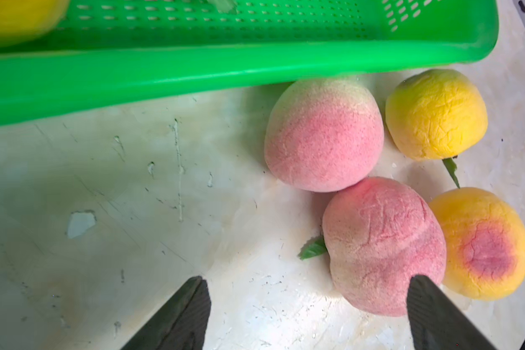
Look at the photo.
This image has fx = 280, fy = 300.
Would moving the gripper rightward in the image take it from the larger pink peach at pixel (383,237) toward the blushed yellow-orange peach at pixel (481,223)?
yes
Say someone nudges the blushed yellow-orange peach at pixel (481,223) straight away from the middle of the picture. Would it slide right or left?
right
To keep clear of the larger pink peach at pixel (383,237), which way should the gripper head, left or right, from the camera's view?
left
